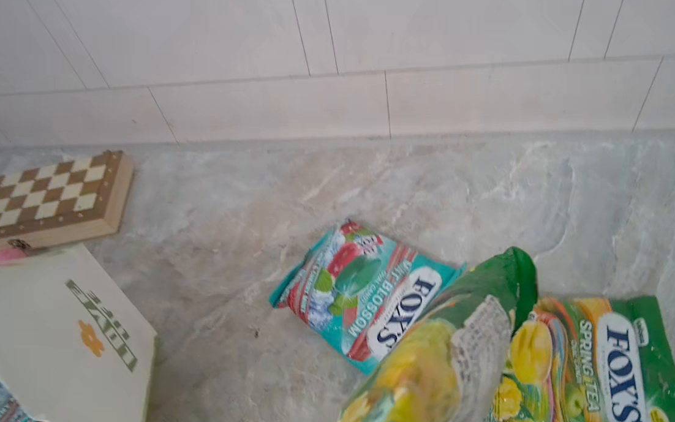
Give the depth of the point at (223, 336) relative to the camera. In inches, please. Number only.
16.5
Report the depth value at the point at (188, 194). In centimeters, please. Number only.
57.3
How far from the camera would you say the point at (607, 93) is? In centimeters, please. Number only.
50.2
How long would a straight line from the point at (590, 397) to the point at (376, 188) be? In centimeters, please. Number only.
31.3
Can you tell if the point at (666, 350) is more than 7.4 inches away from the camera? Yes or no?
Yes.
